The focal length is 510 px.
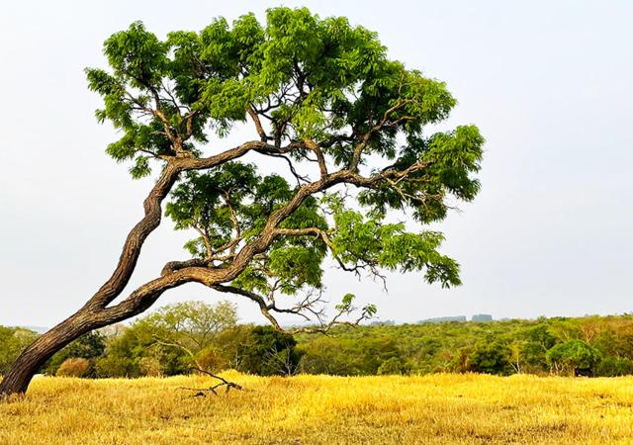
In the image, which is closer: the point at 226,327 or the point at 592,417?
the point at 592,417

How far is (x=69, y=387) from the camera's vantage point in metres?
14.1

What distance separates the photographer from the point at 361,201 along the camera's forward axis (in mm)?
15516

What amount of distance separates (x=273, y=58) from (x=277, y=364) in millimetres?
31938

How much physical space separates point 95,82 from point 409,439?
13342mm

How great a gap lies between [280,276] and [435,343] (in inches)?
2154

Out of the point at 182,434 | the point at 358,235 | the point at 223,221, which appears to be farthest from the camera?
the point at 223,221

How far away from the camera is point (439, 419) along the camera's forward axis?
8.82 meters

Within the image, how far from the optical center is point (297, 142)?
48.3 ft

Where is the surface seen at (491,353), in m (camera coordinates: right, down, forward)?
(11.57, 8.68, 34.00)

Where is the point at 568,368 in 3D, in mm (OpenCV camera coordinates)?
(13673, 7924, 27875)

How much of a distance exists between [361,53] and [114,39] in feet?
23.1

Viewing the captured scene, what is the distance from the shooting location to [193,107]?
49.0ft

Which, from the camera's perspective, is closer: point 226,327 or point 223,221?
point 223,221

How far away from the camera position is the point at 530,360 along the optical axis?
114 ft

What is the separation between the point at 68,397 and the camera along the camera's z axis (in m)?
12.4

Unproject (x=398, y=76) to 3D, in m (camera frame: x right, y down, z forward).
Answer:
(2.10, -3.76, 13.22)

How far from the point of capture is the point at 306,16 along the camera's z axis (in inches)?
476

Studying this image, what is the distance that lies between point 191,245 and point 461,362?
971 inches

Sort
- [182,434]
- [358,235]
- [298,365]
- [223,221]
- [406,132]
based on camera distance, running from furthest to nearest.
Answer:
[298,365] > [223,221] > [406,132] > [358,235] > [182,434]

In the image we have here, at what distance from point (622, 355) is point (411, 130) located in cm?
3355

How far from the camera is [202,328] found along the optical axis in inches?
2016
